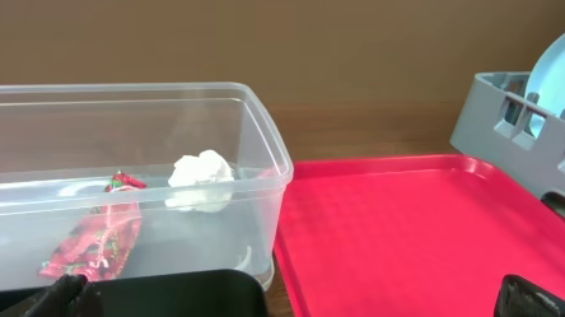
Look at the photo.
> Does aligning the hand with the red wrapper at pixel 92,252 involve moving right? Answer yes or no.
No.
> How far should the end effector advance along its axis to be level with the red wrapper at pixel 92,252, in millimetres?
129 mm.
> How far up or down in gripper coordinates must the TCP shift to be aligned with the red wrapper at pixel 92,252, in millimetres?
Down by 96 mm.
